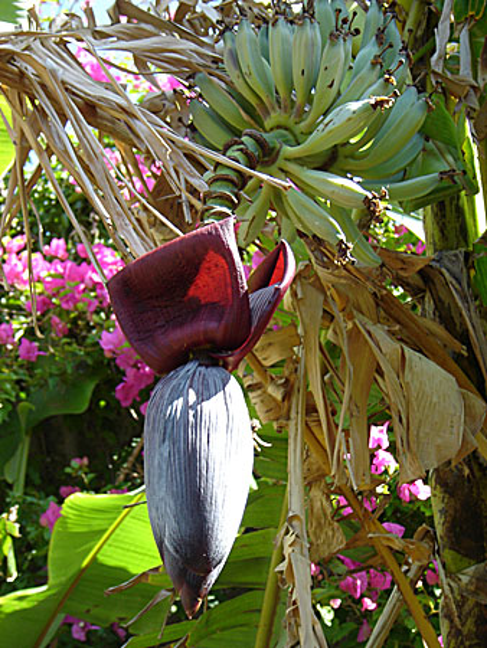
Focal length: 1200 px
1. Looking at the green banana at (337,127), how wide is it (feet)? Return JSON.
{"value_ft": 0.1}
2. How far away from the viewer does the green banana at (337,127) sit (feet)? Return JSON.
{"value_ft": 4.1}
